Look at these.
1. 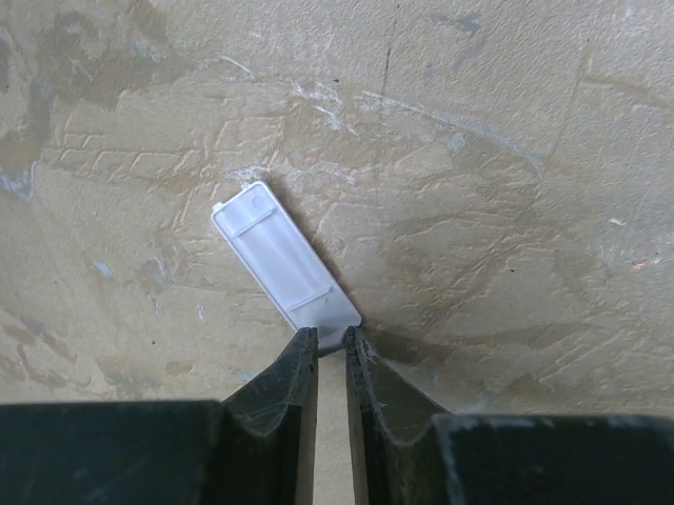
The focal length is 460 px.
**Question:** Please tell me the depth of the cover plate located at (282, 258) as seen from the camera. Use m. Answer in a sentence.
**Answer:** The distance from the camera to the cover plate located at (282, 258) is 0.148 metres.

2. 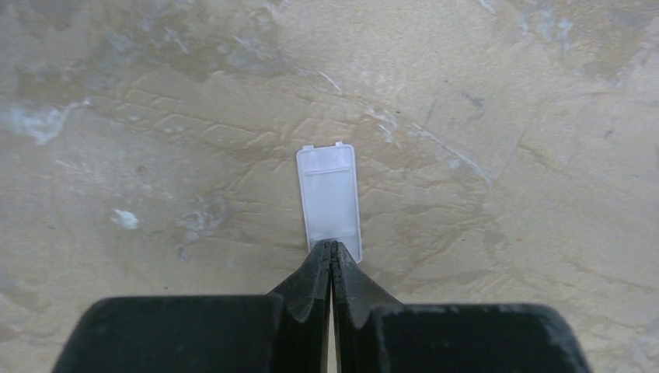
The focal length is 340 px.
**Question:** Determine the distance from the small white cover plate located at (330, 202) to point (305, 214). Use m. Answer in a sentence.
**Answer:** The vector from the small white cover plate located at (330, 202) to point (305, 214) has a length of 0.013 metres.

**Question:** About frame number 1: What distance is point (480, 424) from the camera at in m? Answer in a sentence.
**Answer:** Seen from the camera, point (480, 424) lies at a depth of 0.033 metres.

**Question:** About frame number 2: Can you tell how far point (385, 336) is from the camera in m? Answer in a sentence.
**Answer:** The depth at point (385, 336) is 0.032 metres.

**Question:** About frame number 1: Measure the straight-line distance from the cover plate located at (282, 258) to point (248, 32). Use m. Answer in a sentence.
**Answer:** The Euclidean distance from the cover plate located at (282, 258) to point (248, 32) measures 0.067 metres.

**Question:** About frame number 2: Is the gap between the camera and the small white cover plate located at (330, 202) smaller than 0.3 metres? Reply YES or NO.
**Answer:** YES

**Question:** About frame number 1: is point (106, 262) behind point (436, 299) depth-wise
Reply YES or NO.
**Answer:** YES

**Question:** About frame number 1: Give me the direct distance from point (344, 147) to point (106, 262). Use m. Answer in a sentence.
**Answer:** As the crow flies, point (344, 147) to point (106, 262) is 0.109 metres.

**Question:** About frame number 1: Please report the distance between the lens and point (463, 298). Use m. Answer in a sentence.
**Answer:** The range from the camera to point (463, 298) is 0.135 metres.

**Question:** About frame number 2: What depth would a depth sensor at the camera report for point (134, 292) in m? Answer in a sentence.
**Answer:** In camera coordinates, point (134, 292) has a depth of 0.148 metres.

